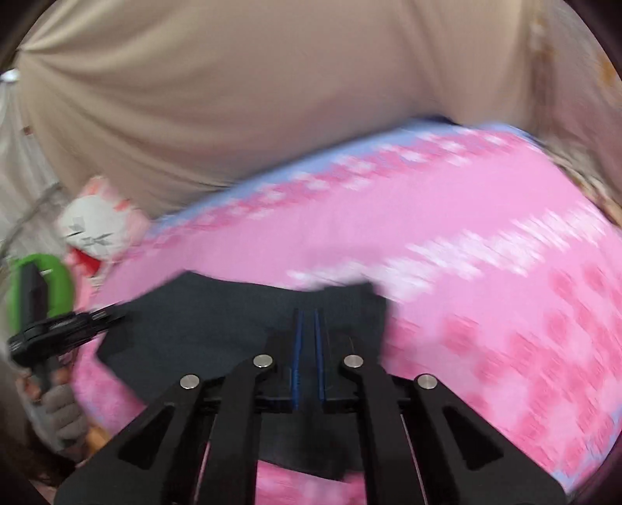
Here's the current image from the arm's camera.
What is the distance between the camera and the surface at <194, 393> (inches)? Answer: 2.4 inches
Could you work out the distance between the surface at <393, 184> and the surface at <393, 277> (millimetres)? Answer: 173 millimetres
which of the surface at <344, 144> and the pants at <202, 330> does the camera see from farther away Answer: the surface at <344, 144>
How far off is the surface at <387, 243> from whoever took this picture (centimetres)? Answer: 25.5 centimetres
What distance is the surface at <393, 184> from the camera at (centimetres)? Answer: 33.0 centimetres
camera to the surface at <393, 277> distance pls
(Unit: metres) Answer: 0.220 metres
